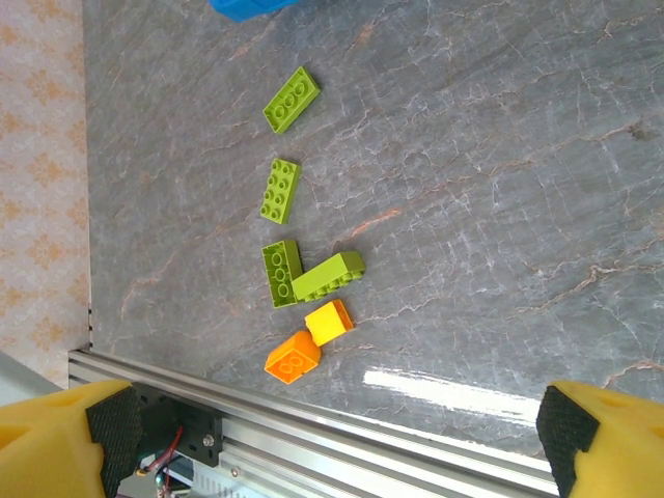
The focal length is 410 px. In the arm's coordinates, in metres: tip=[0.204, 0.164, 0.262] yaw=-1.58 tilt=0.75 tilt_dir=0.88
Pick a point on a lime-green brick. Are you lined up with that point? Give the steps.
Lime-green brick: pixel (280, 256)
Going straight down, the gripper lands at: (537, 291)
Offset right in the picture ~ -0.230 m
Offset up in the picture ~ 0.021 m
Picture right, in the arm's axes = (cos(yaw), sin(yaw)) = (cos(-1.58), sin(-1.58)) = (-0.009, -1.000)
Picture up, in the arm's axes = (-sin(yaw), cos(yaw)) = (1.000, -0.009)
Move = offset right * picture right + offset up * picture up = -0.230 * (-0.009, -1.000) + 0.021 * (1.000, -0.009) = (0.023, 0.230) m
Target = tip + move = (0.204, 0.164) + (0.023, 0.230) = (0.227, 0.394) m
Distance to move = sqrt(0.023**2 + 0.230**2) = 0.231 m
Lined up (within 0.02 m)? 0.231 >= 0.02, so no
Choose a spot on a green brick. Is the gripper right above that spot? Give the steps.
Green brick: pixel (301, 88)
Going straight down, the gripper lands at: (537, 291)
Offset right in the picture ~ -0.211 m
Offset up in the picture ~ 0.188 m
Picture right, in the arm's axes = (cos(yaw), sin(yaw)) = (cos(-1.58), sin(-1.58)) = (-0.009, -1.000)
Picture up, in the arm's axes = (-sin(yaw), cos(yaw)) = (1.000, -0.009)
Move = offset right * picture right + offset up * picture up = -0.211 * (-0.009, -1.000) + 0.188 * (1.000, -0.009) = (0.190, 0.209) m
Target = tip + move = (0.204, 0.164) + (0.190, 0.209) = (0.394, 0.373) m
Distance to move = sqrt(0.190**2 + 0.209**2) = 0.282 m
Lined up (within 0.02 m)? 0.282 >= 0.02, so no
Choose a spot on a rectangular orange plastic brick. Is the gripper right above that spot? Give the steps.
Rectangular orange plastic brick: pixel (296, 357)
Going straight down, the gripper lands at: (537, 291)
Offset right in the picture ~ -0.204 m
Offset up in the picture ~ -0.075 m
Picture right, in the arm's axes = (cos(yaw), sin(yaw)) = (cos(-1.58), sin(-1.58)) = (-0.009, -1.000)
Picture up, in the arm's axes = (-sin(yaw), cos(yaw)) = (1.000, -0.009)
Move = offset right * picture right + offset up * picture up = -0.204 * (-0.009, -1.000) + (-0.075) * (1.000, -0.009) = (-0.073, 0.205) m
Target = tip + move = (0.204, 0.164) + (-0.073, 0.205) = (0.131, 0.369) m
Distance to move = sqrt((-0.073)**2 + 0.205**2) = 0.218 m
Lined up (within 0.02 m)? 0.218 >= 0.02, so no
